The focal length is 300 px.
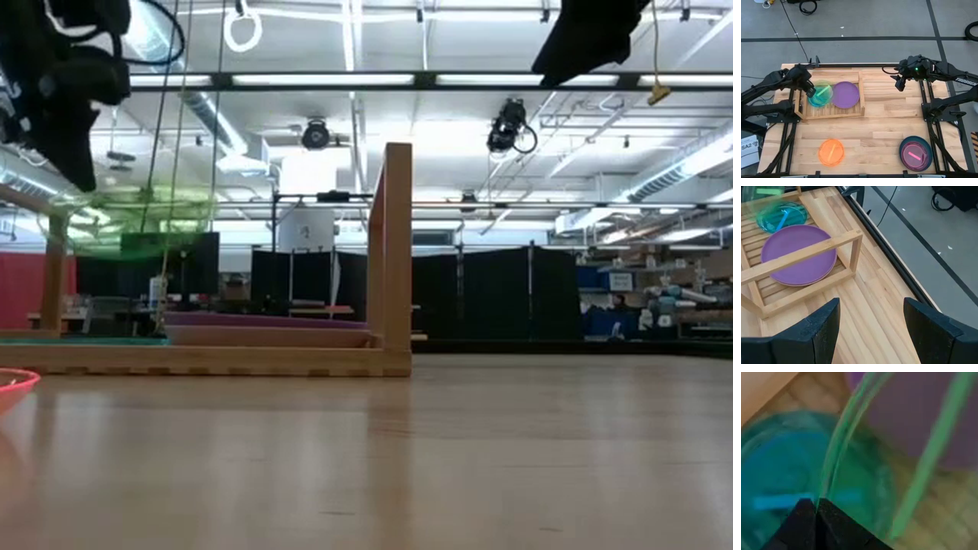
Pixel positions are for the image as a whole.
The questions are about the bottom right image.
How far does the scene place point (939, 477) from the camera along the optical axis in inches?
11.89

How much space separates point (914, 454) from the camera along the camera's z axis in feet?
0.885

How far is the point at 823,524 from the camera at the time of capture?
0.085 meters

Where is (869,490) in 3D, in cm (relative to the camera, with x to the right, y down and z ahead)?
(0.8, 2.7, 28.1)

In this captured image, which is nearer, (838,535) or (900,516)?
(838,535)

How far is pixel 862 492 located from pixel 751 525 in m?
0.102

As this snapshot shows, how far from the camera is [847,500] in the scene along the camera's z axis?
27.5 centimetres

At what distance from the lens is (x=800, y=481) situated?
26.9cm

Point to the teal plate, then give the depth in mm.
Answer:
(770, 492), 259 mm

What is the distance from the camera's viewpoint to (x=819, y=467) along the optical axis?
276mm

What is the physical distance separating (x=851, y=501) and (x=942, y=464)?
8.2cm

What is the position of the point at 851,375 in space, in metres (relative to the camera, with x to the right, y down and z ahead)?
(-0.008, -0.073, 0.262)

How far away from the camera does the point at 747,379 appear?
0.274m

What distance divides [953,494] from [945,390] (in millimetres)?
95

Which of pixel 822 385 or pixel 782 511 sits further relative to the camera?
pixel 822 385

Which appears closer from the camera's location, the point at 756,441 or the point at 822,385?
the point at 756,441

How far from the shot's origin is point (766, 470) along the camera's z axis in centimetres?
26.0

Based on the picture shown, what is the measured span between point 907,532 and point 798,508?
0.685 feet
